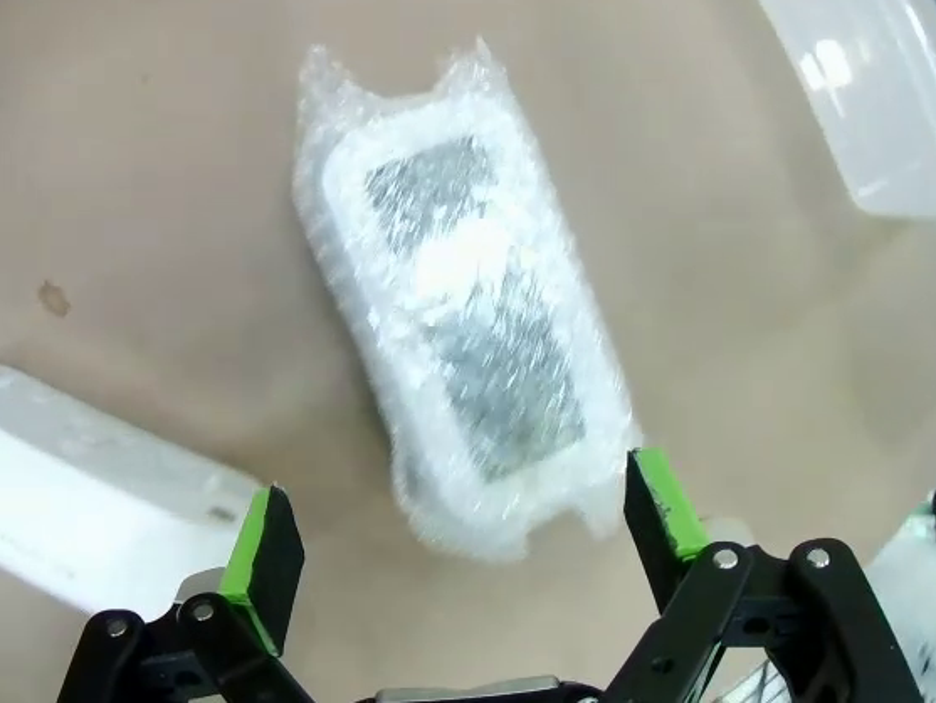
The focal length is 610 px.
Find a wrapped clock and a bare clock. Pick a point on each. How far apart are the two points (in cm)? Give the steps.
Wrapped clock: at (459, 342), depth ≈ 19.1 cm
Bare clock: at (57, 486), depth ≈ 15.4 cm
Difference across the image ≈ 12.8 cm
Depth difference = 19.1 - 15.4 = 3.7 cm
Total distance = √(difference across the image² + depth difference²) = √(12.8² + 3.7²) = 13.3 cm
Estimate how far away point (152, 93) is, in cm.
22.4
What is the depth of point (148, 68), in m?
0.22
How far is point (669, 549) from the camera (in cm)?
10.2
